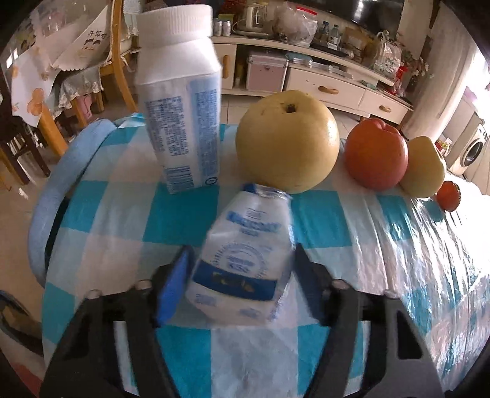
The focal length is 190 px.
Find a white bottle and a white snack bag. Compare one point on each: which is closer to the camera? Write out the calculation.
White bottle: pixel (179, 68), depth: about 7.0 cm
White snack bag: pixel (242, 270), depth: about 9.9 cm
Comparison: 7.0 < 9.9
Closer to the camera: white bottle
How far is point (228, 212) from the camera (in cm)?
12.1
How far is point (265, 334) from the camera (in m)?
0.095
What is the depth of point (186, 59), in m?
0.069
